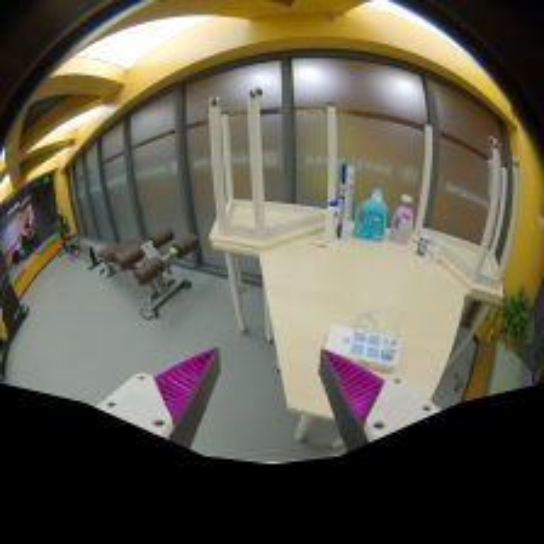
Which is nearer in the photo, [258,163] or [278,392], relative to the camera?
[258,163]

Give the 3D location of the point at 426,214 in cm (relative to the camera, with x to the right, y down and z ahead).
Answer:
(102.1, -37.4, 109.6)

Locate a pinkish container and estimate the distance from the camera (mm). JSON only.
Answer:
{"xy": [406, 224], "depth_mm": 964}

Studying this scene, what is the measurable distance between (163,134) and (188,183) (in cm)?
58.6

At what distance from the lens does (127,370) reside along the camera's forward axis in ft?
3.712

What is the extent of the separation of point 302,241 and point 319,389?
761 mm

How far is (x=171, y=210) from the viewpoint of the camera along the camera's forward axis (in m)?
1.957

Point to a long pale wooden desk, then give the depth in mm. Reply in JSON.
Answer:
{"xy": [329, 304], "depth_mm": 661}

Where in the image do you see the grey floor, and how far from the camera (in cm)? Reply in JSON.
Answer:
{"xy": [98, 341], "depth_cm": 129.2}

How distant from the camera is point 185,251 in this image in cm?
162.2

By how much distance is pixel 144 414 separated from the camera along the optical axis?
2.31 inches

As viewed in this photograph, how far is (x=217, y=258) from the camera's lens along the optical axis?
83.98 inches

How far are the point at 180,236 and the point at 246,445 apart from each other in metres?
2.000

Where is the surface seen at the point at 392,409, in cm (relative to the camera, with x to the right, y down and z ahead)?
(5.2, 6.0, 6.6)

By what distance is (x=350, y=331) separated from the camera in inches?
20.75

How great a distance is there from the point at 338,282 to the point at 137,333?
1.594 metres

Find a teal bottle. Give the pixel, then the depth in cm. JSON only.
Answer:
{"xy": [372, 217], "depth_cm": 99.6}

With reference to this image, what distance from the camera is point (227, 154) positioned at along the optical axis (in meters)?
1.281

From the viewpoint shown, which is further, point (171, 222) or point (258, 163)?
point (171, 222)

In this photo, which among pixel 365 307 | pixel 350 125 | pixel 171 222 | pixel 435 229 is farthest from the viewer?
pixel 171 222

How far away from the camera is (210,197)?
1.746 metres

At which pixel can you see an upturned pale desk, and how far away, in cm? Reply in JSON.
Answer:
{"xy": [256, 195], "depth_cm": 90.4}
